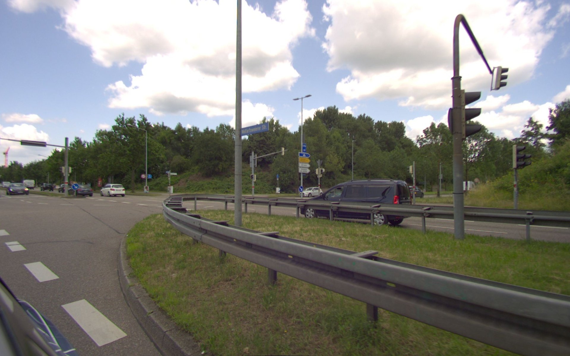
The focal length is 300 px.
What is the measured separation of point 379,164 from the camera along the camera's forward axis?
196 feet

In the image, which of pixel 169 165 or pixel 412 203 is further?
pixel 169 165

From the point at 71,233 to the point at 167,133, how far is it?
60.2 metres

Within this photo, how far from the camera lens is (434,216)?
7.39 meters

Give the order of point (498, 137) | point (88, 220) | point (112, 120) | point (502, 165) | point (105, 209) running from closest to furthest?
point (88, 220)
point (105, 209)
point (498, 137)
point (112, 120)
point (502, 165)

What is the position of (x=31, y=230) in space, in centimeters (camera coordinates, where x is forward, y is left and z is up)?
(965, 813, -170)

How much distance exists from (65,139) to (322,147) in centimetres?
4708

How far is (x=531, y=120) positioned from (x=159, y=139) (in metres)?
60.6

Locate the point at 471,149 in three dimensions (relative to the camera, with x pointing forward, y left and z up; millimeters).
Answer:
(36474, -23469, 3309)

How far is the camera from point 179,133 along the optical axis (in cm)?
6544

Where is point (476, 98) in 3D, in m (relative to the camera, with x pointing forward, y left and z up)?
(6.80, -4.50, 1.75)

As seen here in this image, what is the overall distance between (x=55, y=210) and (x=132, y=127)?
98.8ft

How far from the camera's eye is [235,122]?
302 inches

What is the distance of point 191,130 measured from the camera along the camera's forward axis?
70908mm

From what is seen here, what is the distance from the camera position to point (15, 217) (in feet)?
45.5

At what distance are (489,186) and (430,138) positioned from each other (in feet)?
28.3

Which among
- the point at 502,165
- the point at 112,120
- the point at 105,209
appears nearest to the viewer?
the point at 105,209

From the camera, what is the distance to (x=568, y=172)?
1837 centimetres

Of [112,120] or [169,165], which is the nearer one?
[112,120]

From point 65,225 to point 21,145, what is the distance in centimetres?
2583

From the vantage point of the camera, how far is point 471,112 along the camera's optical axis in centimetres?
668

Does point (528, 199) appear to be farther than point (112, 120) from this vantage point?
No

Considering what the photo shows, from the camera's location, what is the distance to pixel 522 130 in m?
30.9
